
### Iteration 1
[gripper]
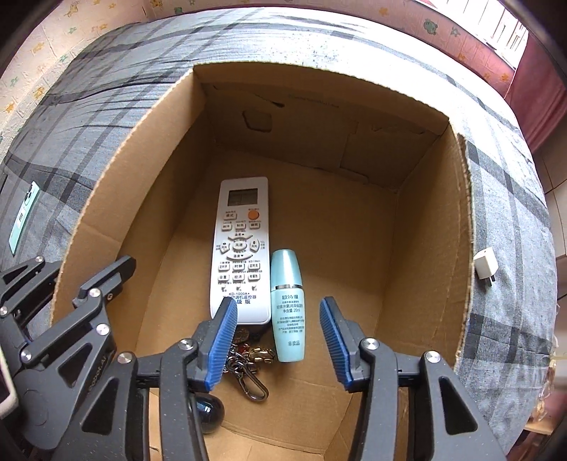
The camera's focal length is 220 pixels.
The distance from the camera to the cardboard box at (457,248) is 9.0 centimetres.
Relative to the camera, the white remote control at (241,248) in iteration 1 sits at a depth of 17.3 centimetres.

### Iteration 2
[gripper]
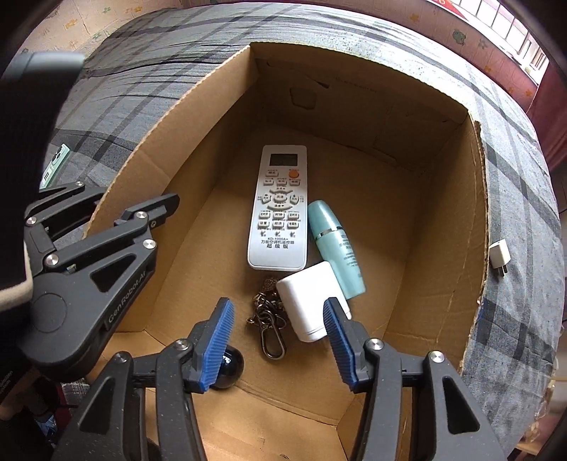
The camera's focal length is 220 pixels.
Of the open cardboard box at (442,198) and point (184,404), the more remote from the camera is the open cardboard box at (442,198).
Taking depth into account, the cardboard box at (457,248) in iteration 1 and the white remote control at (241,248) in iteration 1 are 15.2 centimetres apart.
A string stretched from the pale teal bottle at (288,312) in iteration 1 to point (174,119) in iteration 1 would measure 17.3 centimetres.
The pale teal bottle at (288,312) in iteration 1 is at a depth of 15.2 centimetres.
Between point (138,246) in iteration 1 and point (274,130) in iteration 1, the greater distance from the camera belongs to point (274,130) in iteration 1.
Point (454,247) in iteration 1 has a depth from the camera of 9.3 centimetres.
